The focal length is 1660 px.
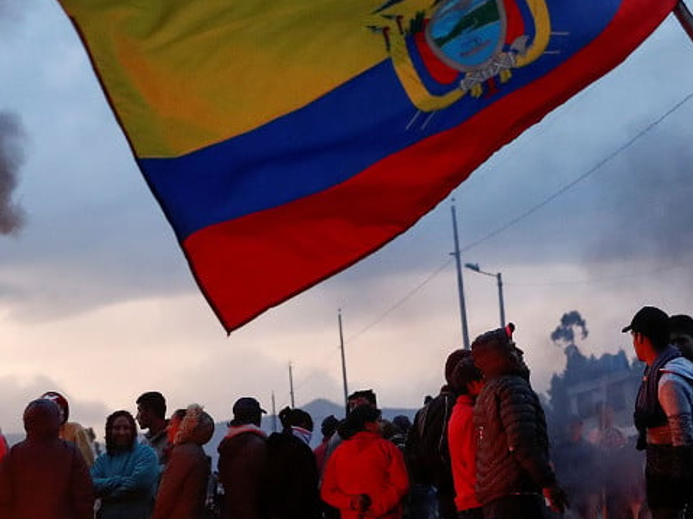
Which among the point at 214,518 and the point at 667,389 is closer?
the point at 667,389

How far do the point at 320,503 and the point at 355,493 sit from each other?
306 mm

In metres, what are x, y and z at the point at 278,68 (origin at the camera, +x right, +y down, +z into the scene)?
(-0.23, -0.65, 5.62)

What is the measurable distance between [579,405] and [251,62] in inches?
1073

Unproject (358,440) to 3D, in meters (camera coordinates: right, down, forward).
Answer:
(0.08, 1.21, 11.15)

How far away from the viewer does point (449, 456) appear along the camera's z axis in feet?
33.7

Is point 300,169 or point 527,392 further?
point 527,392

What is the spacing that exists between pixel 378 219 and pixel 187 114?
734mm

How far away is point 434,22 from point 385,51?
0.19 m

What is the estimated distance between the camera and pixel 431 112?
18.0 feet

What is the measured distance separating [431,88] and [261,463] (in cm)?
611

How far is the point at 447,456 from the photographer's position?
10.5 meters

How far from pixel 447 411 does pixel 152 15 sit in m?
5.44

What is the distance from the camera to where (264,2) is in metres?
5.62

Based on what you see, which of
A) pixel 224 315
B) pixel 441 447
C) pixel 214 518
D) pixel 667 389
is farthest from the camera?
pixel 214 518

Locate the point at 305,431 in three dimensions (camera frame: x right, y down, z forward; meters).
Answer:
(-0.36, 1.52, 14.65)

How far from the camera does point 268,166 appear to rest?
5.53 meters

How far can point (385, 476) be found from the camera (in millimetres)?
11071

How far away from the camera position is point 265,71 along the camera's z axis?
5628 millimetres

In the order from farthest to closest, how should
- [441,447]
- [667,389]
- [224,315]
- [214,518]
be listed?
[214,518], [441,447], [667,389], [224,315]

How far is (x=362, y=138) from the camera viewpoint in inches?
217

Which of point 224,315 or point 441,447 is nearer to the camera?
point 224,315

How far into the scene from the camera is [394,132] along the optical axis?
18.1 ft
